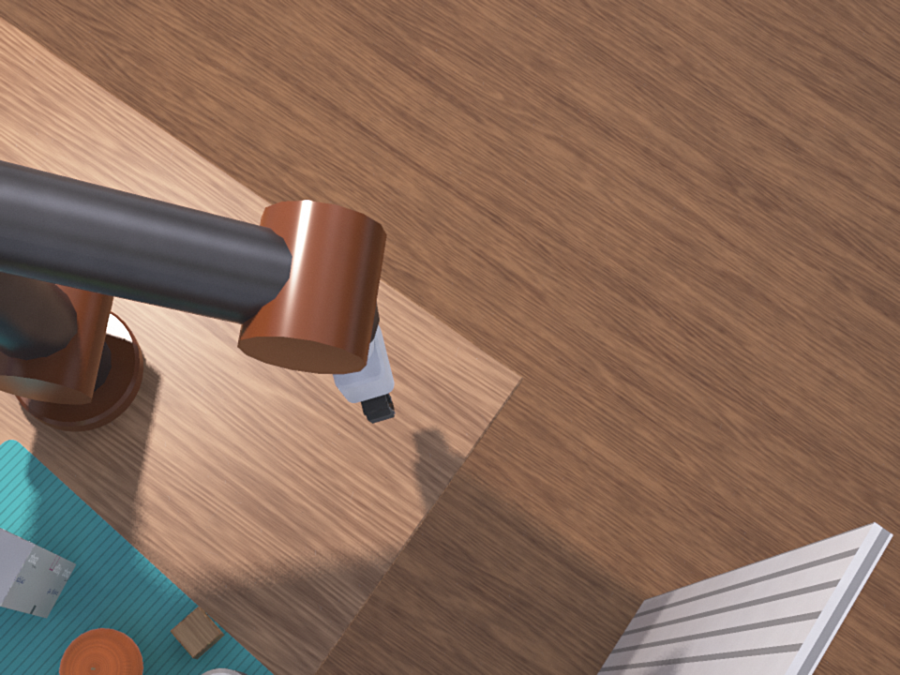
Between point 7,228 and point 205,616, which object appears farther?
point 205,616

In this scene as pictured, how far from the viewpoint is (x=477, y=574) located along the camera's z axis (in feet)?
6.791

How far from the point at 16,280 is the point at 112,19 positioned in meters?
1.355

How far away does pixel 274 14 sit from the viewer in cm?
232.0

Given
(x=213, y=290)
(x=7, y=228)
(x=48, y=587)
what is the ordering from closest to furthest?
(x=7, y=228), (x=213, y=290), (x=48, y=587)

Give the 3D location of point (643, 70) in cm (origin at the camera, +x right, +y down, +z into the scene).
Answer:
(35.8, -49.3, 234.3)

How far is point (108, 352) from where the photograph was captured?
1336 millimetres

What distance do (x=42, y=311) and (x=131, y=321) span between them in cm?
26.8

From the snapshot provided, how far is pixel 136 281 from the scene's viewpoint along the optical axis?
37.31 inches

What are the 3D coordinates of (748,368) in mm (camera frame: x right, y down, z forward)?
(518, 54, 2200)

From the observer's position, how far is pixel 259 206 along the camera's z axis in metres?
1.446

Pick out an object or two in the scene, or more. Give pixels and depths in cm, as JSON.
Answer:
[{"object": "cube", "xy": [197, 633], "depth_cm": 127.8}]

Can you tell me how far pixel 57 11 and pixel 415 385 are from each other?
50.54 inches

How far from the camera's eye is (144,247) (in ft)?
3.081

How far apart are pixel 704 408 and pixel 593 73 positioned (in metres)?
0.650

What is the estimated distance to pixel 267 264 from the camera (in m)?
0.979

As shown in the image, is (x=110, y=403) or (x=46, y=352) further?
(x=110, y=403)

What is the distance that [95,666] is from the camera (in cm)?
122.6
